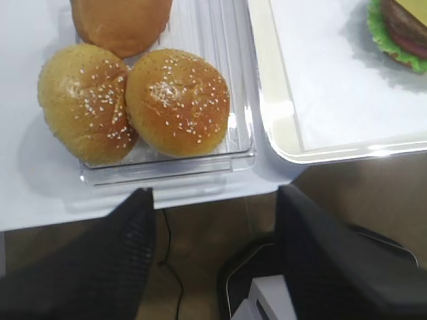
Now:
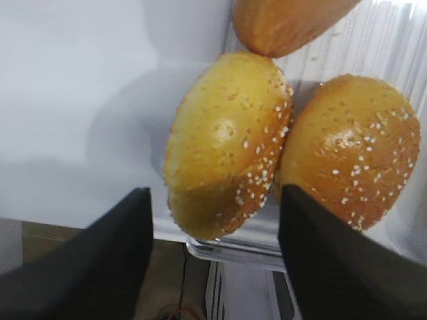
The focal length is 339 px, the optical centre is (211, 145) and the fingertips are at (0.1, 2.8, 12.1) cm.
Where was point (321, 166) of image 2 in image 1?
[142, 87]
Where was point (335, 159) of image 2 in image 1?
[148, 80]
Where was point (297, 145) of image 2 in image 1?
[129, 83]
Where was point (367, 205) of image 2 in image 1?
[187, 110]
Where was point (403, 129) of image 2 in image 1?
[194, 65]
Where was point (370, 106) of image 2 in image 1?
[165, 54]
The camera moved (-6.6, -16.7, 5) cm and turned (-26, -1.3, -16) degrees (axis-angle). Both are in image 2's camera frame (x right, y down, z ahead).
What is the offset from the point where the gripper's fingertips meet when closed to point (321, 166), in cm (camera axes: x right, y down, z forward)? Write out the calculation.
Match in image 1: (142, 87)
Lens distortion: small
Without the rotation = (142, 87) rotated by (26, 1.3, 16) degrees = (183, -117)
Parallax in y = -117 - 166 = -283 px
Pixels from centre = -117 - 145 = -262 px
Depth = (focal length * move down - pixels from centre * move ahead) / parallax = (339 * (-16.7) - (-262) * 5) / (-283) = (-5661.3 - (-1310)) / (-283) = -4351.3 / (-283) = 15.4 cm
Right of the camera = (x - centre x) * depth / focal length = (321 - 211) * 15.4 / 339 = 5.0 cm
Down from the camera = (y - centre y) * depth / focal length = (166 - 145) * 15.4 / 339 = 1.0 cm
From the fingertips = (right, down, depth) - fingertips = (5.0, 1.0, 15.4) - (0.1, 2.8, 12.1) = (4.9, -1.8, 3.3) cm
Between the fingers? no
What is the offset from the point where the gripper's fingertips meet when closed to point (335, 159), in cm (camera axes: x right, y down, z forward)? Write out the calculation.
Match in image 1: (148, 80)
Lens distortion: small
Without the rotation = (148, 80) rotated by (26, 1.3, 16) degrees = (192, -126)
Parallax in y = -126 - 159 = -285 px
Pixels from centre = -126 - 145 = -271 px
Depth = (focal length * move down - pixels from centre * move ahead) / parallax = (339 * (-16.7) - (-271) * 5) / (-285) = (-5661.3 - (-1355)) / (-285) = -4306.3 / (-285) = 15.1 cm
Right of the camera = (x - centre x) * depth / focal length = (335 - 211) * 15.1 / 339 = 5.5 cm
Down from the camera = (y - centre y) * depth / focal length = (159 - 145) * 15.1 / 339 = 0.6 cm
From the fingertips = (right, down, depth) - fingertips = (5.5, 0.6, 15.1) - (0.1, 2.8, 12.1) = (5.4, -2.2, 3.0) cm
Between the fingers? no
